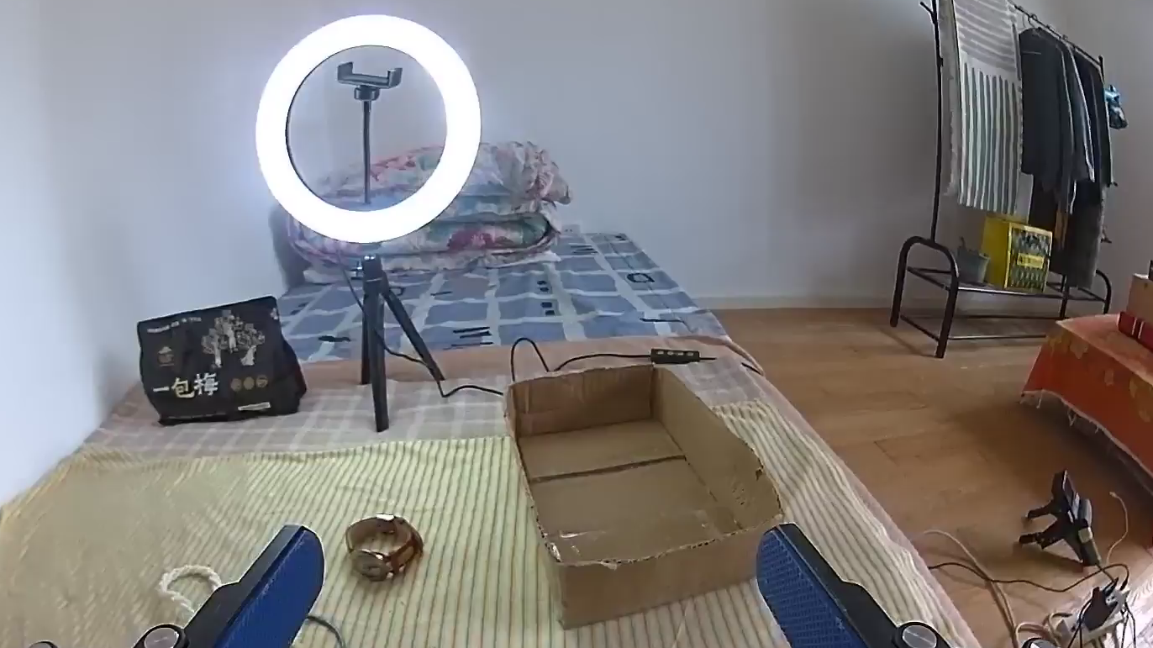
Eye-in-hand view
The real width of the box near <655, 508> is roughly 0.19m.
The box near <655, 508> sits 0.42m from the camera.
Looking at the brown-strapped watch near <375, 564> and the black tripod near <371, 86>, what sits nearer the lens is the brown-strapped watch.
